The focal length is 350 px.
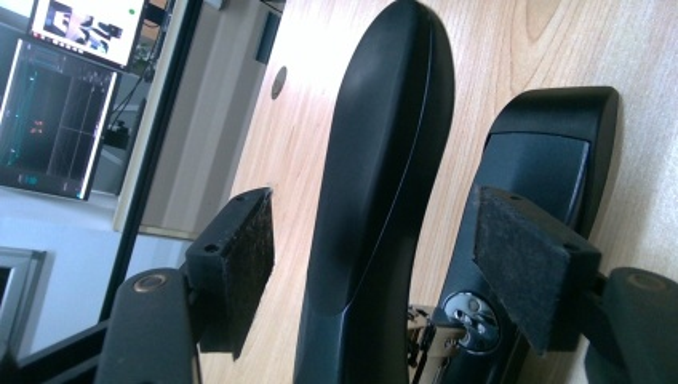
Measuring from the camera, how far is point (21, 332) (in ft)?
3.839

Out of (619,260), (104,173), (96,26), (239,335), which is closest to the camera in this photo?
(239,335)

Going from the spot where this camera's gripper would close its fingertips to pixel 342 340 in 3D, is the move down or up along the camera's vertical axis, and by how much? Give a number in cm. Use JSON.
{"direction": "down", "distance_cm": 3.5}

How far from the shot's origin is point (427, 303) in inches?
7.56

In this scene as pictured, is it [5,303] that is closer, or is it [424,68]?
[424,68]

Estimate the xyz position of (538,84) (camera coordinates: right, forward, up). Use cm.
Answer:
(9.5, 16.6, 5.2)

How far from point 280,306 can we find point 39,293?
131.1 cm

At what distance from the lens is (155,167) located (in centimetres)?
108.4

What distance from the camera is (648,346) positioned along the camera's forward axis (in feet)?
0.158

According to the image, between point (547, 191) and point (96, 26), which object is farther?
point (96, 26)

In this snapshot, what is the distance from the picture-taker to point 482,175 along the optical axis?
163 millimetres

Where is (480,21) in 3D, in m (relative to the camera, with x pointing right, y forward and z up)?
(0.084, 0.206, 0.101)

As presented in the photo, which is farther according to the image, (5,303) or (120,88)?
(120,88)

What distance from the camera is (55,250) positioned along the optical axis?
1.192 metres

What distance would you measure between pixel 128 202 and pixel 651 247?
148.4 centimetres

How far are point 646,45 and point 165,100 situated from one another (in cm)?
117.5

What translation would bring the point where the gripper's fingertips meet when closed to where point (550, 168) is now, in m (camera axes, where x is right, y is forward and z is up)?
(0.074, 0.024, 0.016)

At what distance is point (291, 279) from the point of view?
32.9cm

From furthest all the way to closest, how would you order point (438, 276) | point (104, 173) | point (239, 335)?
point (104, 173) > point (438, 276) > point (239, 335)

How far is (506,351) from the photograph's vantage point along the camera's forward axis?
13.5 cm

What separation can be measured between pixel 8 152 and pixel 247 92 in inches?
40.13

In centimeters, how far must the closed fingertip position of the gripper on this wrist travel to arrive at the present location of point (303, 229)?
22.6

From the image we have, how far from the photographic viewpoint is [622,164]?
0.131 metres

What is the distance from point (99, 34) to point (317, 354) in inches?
75.75

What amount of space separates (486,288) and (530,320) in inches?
2.99

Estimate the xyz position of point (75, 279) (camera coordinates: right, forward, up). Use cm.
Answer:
(-94.4, 122.9, -31.4)

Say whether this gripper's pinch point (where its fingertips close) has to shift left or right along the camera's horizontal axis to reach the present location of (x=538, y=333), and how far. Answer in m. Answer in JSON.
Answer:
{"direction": "right", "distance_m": 0.033}
